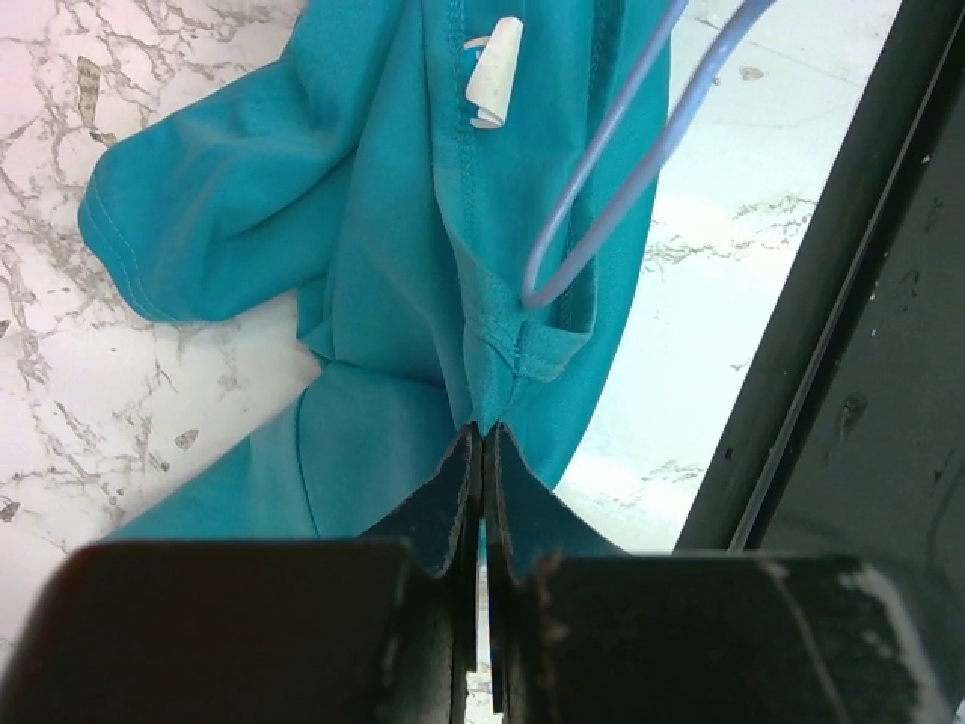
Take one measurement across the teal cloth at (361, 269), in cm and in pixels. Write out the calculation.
True span ≈ 20.6 cm
Endpoints: (107, 269), (638, 269)
Apparent span = 638 − 107 = 531 px
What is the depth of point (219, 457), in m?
0.25
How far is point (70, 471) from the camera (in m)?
0.25
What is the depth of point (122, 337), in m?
0.25
